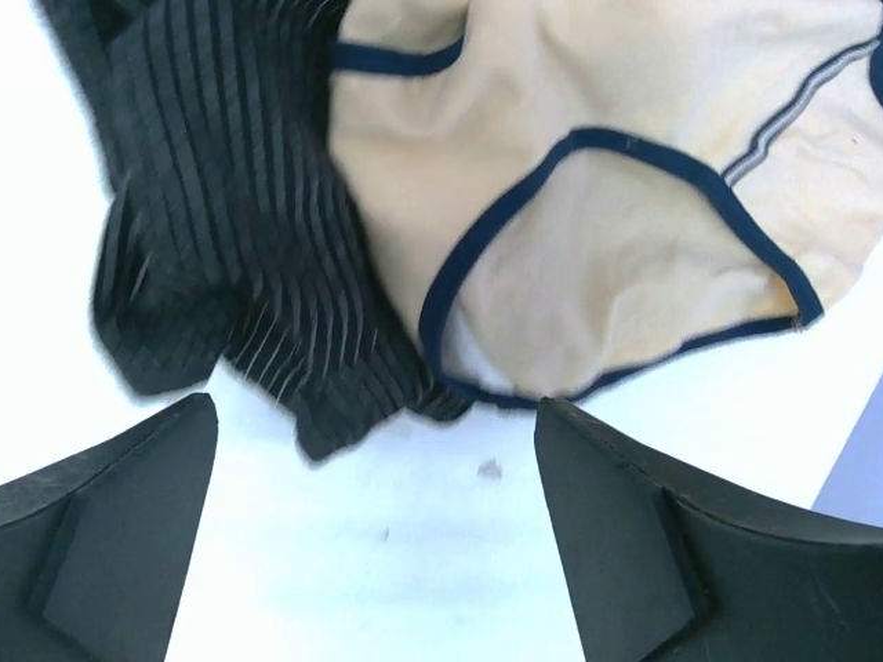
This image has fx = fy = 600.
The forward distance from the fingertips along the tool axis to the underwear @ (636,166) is 9.1 centimetres.
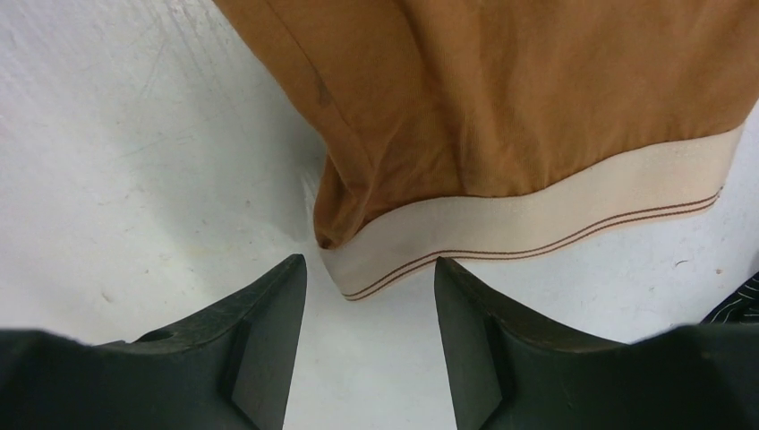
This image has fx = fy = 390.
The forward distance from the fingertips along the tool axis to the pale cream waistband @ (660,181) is 2.2 centimetres.
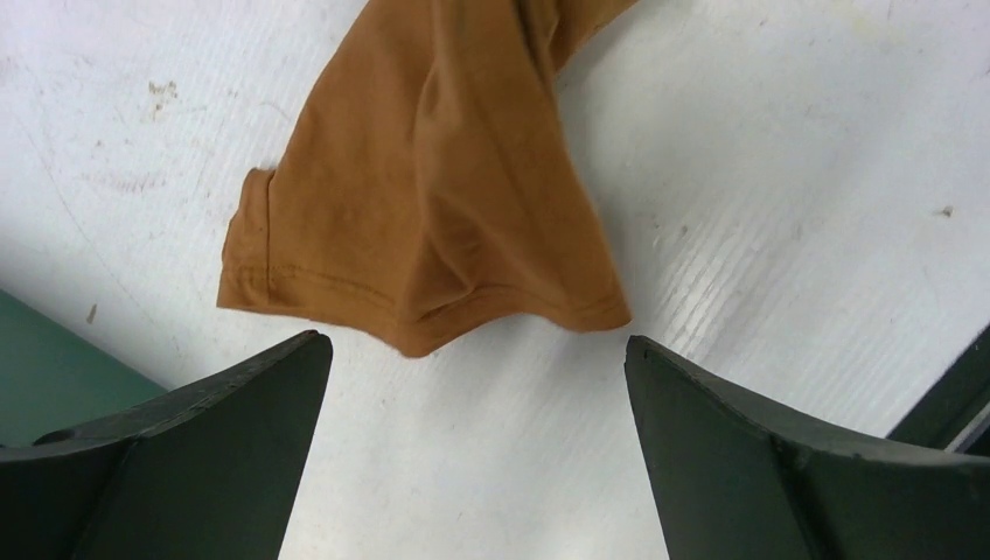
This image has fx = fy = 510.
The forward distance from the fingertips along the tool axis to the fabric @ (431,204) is 4.2 centimetres.
